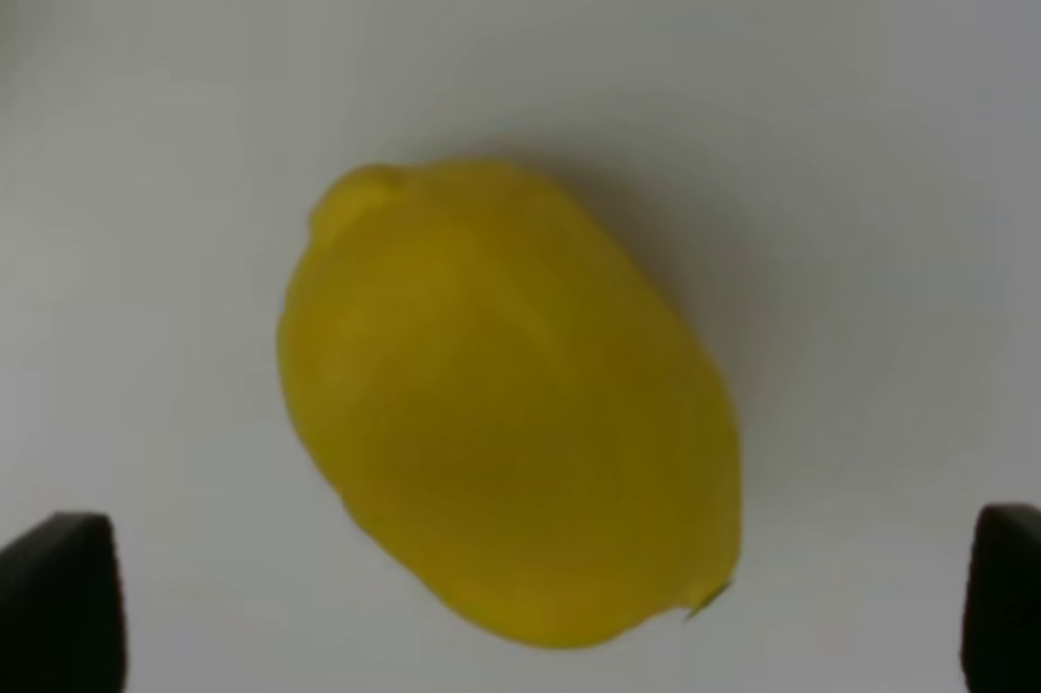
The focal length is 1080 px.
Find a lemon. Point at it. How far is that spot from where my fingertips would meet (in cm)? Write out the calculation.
Where the fingertips would meet: pixel (555, 570), depth ≈ 12.0 cm
Lemon: pixel (506, 402), depth ≈ 16.5 cm
Ahead = object depth − fingertip depth = 16.5 − 12.0 = 4.5 cm
Right of the fingertips ≈ -0.6 cm
Down from the fingertips ≈ -1.4 cm
Total distance = √(ahead² + right² + down²) = √(4.5² + (-0.6)² + (-1.4)²) = 4.8 cm
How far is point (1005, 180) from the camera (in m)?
0.202
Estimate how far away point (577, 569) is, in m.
0.168
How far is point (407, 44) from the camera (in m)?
0.205
